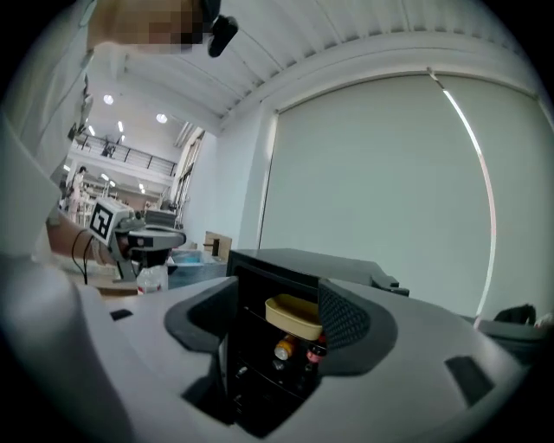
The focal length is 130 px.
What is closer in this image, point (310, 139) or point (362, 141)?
point (362, 141)

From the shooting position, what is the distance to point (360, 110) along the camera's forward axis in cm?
79.4

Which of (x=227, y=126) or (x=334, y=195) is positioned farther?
(x=227, y=126)

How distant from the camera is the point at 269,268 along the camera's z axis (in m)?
0.260

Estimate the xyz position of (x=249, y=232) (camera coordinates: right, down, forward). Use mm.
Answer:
(-245, 130, 1172)

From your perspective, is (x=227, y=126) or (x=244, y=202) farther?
(x=227, y=126)

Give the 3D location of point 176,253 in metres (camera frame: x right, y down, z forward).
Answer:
(-0.934, 0.326, 1.017)

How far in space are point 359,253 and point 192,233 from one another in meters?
2.199

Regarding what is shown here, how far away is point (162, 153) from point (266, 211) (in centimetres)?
722.9

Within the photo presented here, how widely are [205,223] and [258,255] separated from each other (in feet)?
5.059

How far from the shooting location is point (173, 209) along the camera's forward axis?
2.564 meters

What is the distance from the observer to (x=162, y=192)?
5.427 metres

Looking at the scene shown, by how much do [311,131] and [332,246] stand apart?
41.23 inches

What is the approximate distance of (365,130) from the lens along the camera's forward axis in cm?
76.8

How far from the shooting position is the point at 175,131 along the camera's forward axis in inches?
186.50

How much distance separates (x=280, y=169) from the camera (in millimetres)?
1245

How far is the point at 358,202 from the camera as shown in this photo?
0.771m
